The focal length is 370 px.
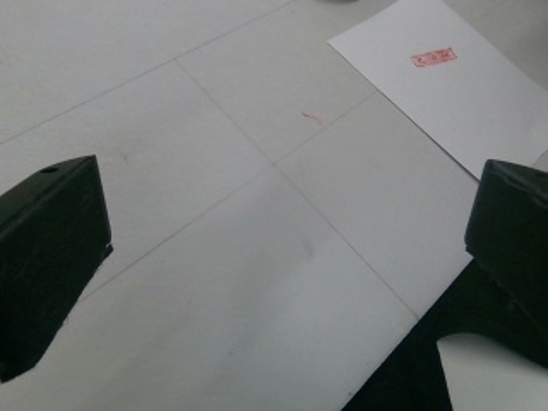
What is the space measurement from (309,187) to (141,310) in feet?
0.341

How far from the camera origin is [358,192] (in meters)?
0.207

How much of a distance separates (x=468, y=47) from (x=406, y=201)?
0.480ft

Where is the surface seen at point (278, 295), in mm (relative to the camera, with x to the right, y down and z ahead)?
(2, 42, 175)

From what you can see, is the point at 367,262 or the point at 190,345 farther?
the point at 367,262

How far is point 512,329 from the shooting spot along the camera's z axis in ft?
0.683

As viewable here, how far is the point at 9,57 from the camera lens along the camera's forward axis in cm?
20.3

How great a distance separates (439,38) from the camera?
10.72 inches

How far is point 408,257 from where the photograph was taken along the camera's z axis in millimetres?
195

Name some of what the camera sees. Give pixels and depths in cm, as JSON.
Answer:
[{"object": "sheet", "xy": [454, 84], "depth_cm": 25.5}]

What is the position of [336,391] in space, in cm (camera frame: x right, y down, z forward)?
(2.7, 8.1, 16.2)

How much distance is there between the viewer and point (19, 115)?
189 mm

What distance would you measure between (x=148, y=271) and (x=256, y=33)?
6.64 inches

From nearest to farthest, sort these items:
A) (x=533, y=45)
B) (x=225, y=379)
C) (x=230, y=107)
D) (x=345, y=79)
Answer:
(x=225, y=379), (x=230, y=107), (x=345, y=79), (x=533, y=45)

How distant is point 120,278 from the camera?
165 mm

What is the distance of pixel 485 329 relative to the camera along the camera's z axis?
0.206m

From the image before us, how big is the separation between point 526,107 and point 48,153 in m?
0.298

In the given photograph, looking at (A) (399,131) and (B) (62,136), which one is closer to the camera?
(B) (62,136)
